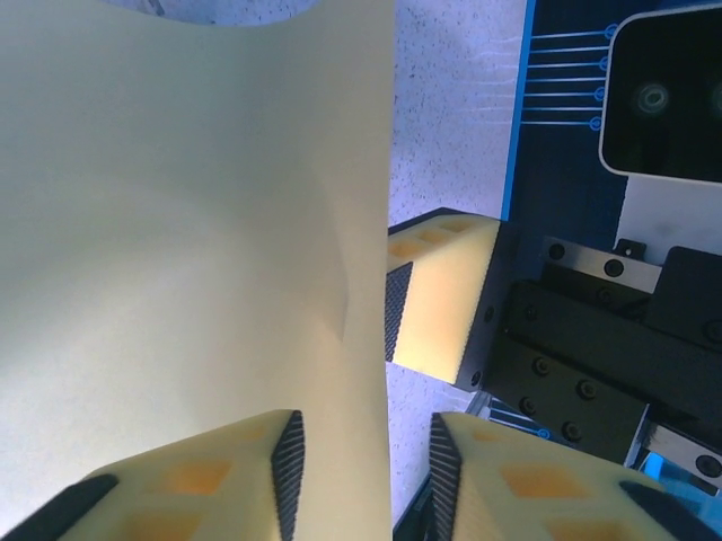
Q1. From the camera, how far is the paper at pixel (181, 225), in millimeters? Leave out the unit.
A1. 136

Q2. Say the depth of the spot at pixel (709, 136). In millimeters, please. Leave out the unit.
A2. 113

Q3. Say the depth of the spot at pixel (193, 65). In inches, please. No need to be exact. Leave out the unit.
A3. 5

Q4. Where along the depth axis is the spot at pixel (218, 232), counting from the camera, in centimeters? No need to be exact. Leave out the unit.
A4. 15

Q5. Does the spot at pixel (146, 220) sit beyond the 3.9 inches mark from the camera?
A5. Yes.

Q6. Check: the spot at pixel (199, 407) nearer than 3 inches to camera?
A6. No.

